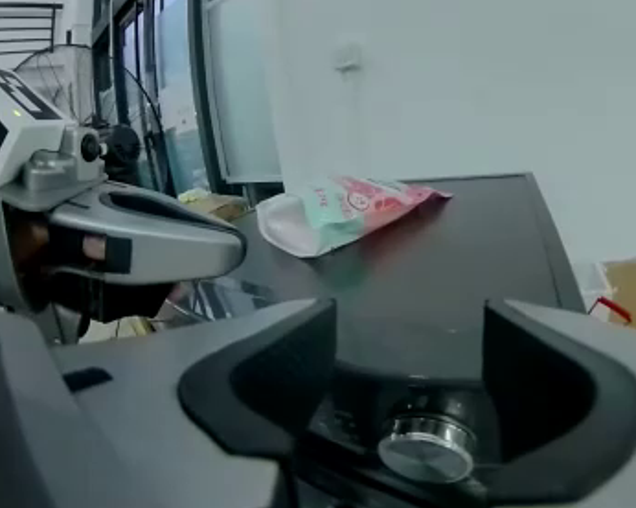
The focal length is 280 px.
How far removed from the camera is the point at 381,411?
0.189 m

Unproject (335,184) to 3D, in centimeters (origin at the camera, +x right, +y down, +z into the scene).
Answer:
(2.1, -9.1, 36.8)

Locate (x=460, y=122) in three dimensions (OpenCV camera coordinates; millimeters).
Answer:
(413, -381, 677)

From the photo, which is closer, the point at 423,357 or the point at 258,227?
the point at 423,357

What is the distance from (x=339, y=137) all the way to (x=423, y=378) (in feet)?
3.047

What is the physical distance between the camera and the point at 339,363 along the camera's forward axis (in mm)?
195

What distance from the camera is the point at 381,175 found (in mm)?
919

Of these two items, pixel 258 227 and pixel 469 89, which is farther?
pixel 469 89

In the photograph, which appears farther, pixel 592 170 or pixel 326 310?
pixel 592 170

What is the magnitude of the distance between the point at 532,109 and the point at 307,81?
2.626ft

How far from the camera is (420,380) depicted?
162mm

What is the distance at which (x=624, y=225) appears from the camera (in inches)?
20.30

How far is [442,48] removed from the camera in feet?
1.969

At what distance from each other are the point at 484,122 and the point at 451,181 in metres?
0.318

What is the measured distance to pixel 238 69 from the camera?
1503mm

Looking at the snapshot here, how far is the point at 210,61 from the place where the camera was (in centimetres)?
162.3

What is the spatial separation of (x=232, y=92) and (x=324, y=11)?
102.3cm
